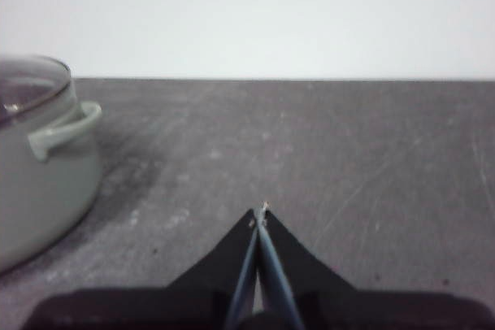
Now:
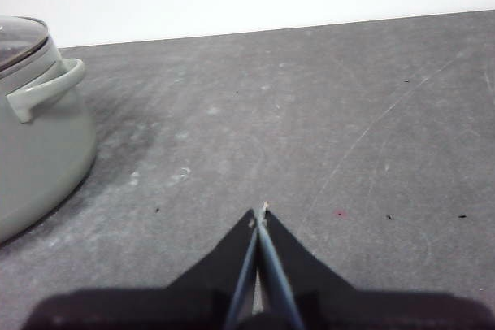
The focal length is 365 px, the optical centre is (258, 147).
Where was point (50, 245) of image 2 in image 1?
[48, 279]
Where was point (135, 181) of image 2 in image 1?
[135, 220]
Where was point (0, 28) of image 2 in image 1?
[25, 66]
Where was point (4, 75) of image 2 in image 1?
[27, 115]
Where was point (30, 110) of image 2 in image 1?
[48, 150]
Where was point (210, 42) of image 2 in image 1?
[215, 86]
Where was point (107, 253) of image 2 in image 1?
hidden
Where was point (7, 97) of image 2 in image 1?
[28, 137]
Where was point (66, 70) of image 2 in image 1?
[84, 114]
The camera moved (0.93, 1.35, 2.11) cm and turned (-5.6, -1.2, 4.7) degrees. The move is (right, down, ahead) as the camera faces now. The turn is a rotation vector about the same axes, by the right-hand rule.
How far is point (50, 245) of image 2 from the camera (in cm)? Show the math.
Match in image 1: (48, 279)
Lens distortion: small
Without the rotation = (48, 279) rotated by (5.6, 1.2, -4.7) degrees = (74, 254)
Disparity in x = 74 − 50 = 24 px
Pixels from centre = 74 − 258 = -184 px
Depth = (focal length × move right − pixels from centre × move ahead) / disparity = (365 × 0.93 − (-184) × 2.11) / 24 = (339.45 − (-388.24)) / 24 = 727.69 / 24 = 30.3 cm
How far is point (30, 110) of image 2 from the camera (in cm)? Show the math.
Match in image 1: (48, 150)
Lens distortion: small
Without the rotation = (48, 150) rotated by (5.6, 1.2, -4.7) degrees = (57, 131)
Disparity in x = 57 − 30 = 27 px
Pixels from centre = 57 − 258 = -201 px
Depth = (focal length × move right − pixels from centre × move ahead) / disparity = (365 × 0.93 − (-201) × 2.11) / 27 = (339.45 − (-424.11)) / 27 = 763.56 / 27 = 28.3 cm
